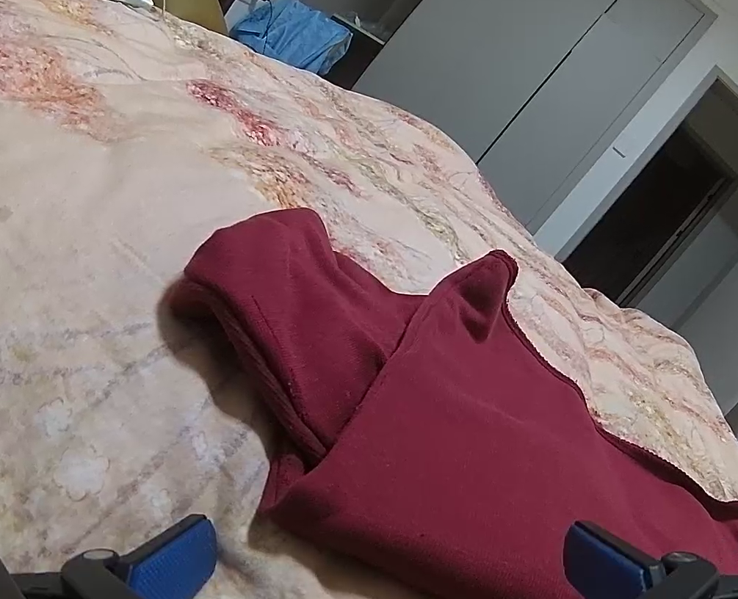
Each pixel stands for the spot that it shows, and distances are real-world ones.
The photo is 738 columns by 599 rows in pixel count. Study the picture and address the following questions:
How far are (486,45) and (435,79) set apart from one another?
0.35 metres

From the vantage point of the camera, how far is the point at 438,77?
2.86 metres

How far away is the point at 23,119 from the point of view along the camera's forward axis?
22.6cm

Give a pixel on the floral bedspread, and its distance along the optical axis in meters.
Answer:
[16,250], 0.162 meters

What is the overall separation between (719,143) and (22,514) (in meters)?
4.57

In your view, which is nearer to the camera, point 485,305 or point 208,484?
point 208,484

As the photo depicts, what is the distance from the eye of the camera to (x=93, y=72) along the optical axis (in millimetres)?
372

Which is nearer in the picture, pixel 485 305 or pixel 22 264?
pixel 22 264

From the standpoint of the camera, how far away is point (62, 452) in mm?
128

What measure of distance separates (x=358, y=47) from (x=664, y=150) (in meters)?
2.67

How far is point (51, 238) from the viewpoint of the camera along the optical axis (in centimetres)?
17.6

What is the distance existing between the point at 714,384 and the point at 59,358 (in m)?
2.71

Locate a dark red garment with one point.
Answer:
(457, 441)

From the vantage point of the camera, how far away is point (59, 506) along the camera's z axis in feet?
0.39

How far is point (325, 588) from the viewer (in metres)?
0.14

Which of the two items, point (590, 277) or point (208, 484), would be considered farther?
point (590, 277)

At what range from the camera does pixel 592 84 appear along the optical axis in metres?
2.67

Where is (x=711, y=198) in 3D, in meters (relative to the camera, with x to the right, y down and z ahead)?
(2.795, -0.955, 3.834)

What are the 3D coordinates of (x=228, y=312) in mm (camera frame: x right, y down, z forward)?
(-47, 3, 177)
